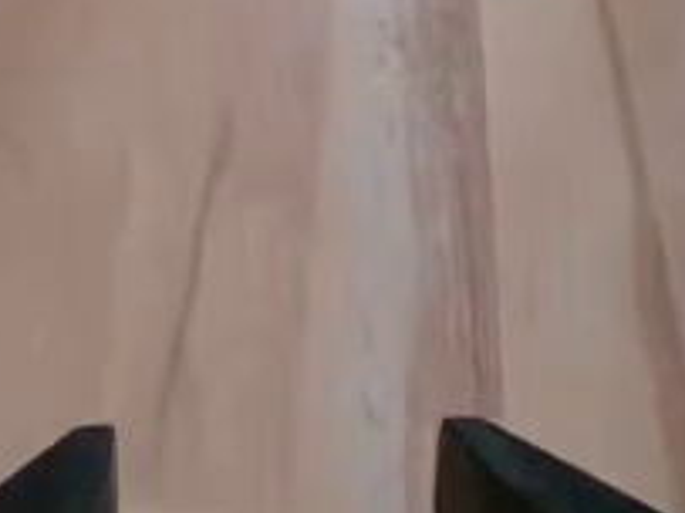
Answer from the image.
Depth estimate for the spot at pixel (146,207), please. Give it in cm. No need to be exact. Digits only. 25
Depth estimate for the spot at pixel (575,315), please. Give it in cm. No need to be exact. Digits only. 27
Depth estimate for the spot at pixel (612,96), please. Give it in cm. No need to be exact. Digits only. 34
